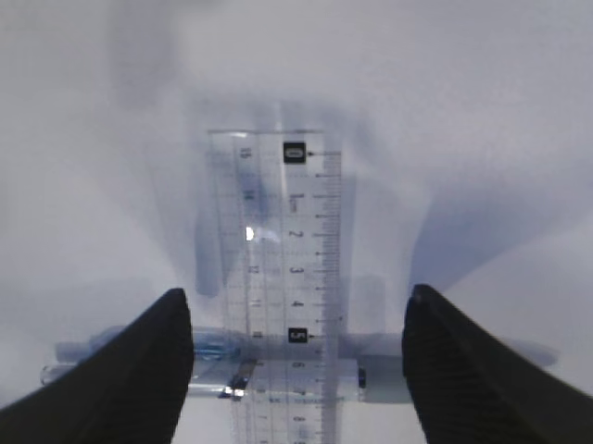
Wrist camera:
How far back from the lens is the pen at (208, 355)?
About 0.133 meters.
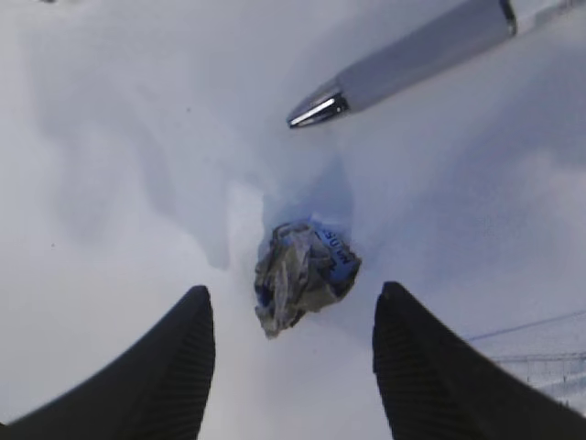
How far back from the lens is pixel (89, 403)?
About 0.069 meters.
